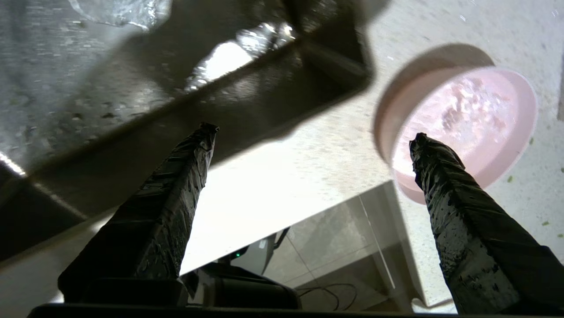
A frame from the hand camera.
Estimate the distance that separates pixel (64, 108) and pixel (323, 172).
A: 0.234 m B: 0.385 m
B: 0.385 m
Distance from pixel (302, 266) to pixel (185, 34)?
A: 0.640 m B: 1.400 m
B: 1.400 m
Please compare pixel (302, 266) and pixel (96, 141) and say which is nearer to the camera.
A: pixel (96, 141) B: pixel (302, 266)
A: pixel (96, 141)
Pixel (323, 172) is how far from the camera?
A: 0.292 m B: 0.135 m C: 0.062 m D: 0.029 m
A: 0.292 m
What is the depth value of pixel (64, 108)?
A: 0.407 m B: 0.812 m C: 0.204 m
A: 0.407 m
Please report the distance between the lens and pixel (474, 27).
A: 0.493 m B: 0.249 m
B: 0.249 m
